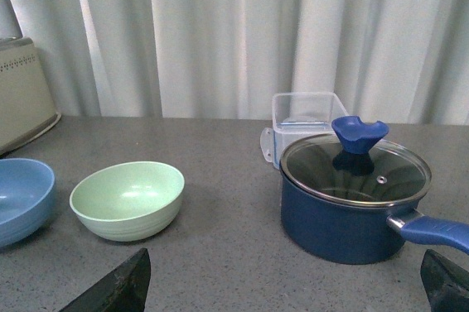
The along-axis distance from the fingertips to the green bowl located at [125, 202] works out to 30.5 centimetres.
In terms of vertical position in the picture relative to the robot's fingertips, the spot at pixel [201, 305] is further down.
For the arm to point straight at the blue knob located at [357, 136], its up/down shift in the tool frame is 6.3 centimetres down.
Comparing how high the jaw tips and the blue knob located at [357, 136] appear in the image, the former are lower.
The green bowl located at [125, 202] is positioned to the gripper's left.
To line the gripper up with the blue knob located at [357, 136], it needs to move 10.4 centimetres right.
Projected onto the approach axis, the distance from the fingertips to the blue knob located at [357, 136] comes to 25.6 centimetres.
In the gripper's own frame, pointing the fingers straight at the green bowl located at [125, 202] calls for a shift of 18.4 centimetres left and 18.1 centimetres down.
